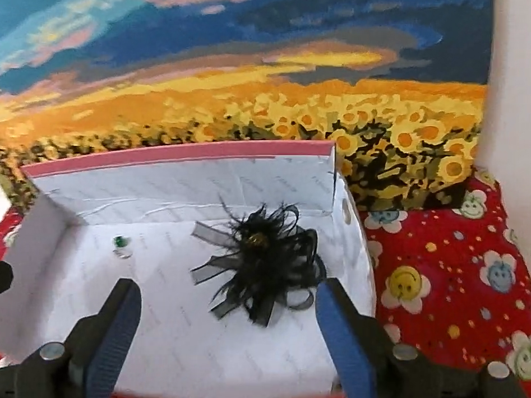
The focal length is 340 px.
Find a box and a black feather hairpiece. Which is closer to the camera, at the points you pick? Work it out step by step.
Box: pixel (148, 195), depth ≈ 29.4 cm
Black feather hairpiece: pixel (273, 259), depth ≈ 22.4 cm
Compare the depths: 22.4 < 29.4
Answer: black feather hairpiece
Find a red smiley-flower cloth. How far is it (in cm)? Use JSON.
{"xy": [451, 272], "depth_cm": 21.6}
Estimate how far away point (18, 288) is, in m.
0.26
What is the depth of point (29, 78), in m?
0.25
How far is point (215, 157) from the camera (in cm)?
24.5
